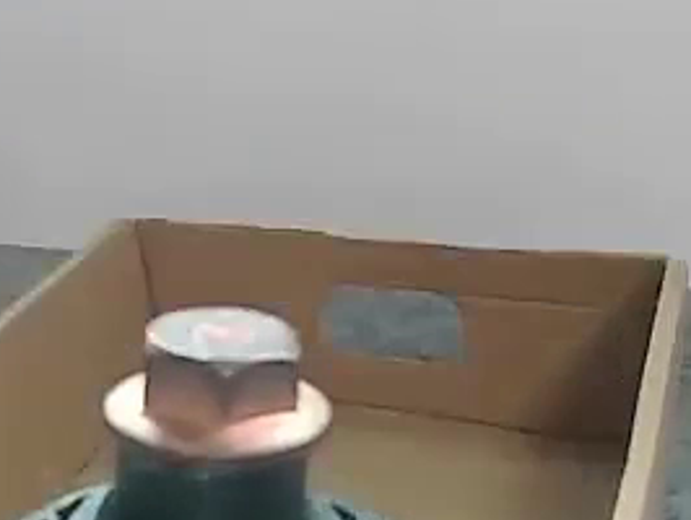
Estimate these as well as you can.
**Compute the depth of the copper bolt at pixel (219, 380) in camera coordinates.
A) 10.6 centimeters
B) 15.1 centimeters**
A)

**How much is the distance from the spot at pixel (193, 331) to the spot at pixel (474, 113)?
A) 20.3 centimeters
B) 111.8 centimeters
C) 63.3 centimeters
D) 35.8 centimeters**
D)

**Taking depth into account, what's the distance between the spot at pixel (255, 495) and the copper bolt at pixel (219, 380) in cm?**
1.1 centimeters

